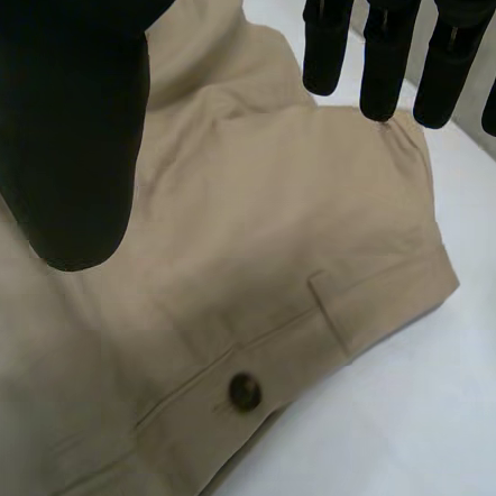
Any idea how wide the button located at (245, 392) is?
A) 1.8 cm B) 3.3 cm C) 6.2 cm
A
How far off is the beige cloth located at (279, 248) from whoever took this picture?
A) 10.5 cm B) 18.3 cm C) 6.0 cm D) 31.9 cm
D
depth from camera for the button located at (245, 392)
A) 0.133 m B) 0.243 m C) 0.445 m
B
